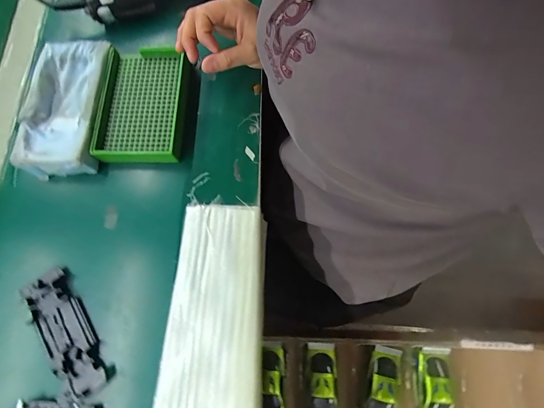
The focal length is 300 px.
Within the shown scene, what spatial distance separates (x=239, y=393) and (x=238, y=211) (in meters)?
0.170

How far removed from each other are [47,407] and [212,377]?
150 millimetres

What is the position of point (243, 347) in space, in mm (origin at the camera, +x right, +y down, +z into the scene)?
(-27, 135, 281)

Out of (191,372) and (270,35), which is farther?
(191,372)

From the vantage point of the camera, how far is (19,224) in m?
0.356

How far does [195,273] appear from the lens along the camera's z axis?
0.301 meters

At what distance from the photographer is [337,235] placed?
33.7cm

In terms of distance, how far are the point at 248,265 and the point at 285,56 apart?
7.54 inches

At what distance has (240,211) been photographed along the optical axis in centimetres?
31.8

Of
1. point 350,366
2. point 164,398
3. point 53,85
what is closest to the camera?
point 164,398

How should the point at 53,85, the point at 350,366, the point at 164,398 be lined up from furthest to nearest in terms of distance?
the point at 350,366
the point at 53,85
the point at 164,398

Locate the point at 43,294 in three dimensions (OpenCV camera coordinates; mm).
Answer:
(-231, 91, 301)

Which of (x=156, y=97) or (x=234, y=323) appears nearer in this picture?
(x=234, y=323)

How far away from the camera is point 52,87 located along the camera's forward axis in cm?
34.4

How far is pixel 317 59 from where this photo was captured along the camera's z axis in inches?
7.78

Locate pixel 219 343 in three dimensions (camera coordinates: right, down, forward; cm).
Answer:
(-5.0, 13.2, 28.2)

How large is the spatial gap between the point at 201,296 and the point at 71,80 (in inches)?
11.49

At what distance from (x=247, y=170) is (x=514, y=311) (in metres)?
0.815

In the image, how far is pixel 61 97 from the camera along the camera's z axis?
1.134 ft

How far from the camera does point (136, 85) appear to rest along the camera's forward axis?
351 mm

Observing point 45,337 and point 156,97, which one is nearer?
point 45,337

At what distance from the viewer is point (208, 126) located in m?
0.352

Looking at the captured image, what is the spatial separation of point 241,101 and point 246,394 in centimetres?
30.5
